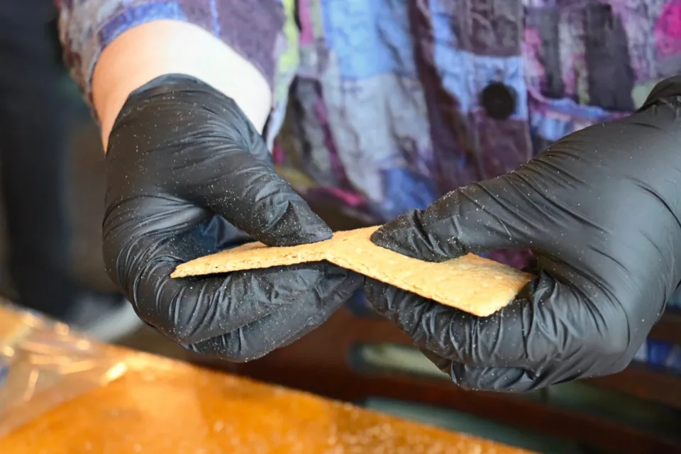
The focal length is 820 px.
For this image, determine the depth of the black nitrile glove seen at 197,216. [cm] 32.5 centimeters
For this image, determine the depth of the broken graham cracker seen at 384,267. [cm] 28.0 centimeters
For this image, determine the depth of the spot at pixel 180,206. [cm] 31.9 centimeters
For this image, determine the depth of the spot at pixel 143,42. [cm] 34.6 centimeters
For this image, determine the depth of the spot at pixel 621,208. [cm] 27.2 centimeters
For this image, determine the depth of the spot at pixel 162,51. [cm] 34.2 centimeters
